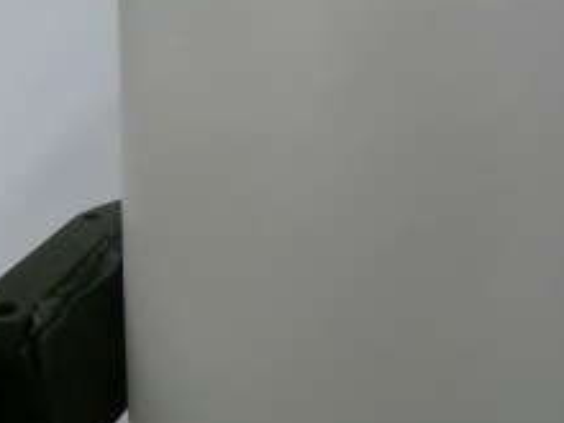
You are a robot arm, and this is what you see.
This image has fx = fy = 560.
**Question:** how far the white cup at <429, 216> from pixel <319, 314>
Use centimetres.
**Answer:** 1.6 centimetres

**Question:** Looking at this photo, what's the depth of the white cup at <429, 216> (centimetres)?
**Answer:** 5.7 centimetres

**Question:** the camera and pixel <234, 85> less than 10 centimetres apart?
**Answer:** Yes

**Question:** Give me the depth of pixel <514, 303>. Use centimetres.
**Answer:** 5.7 centimetres

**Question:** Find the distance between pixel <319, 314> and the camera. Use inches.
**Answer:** 2.4 inches

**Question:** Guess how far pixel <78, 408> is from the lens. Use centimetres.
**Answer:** 7.6 centimetres

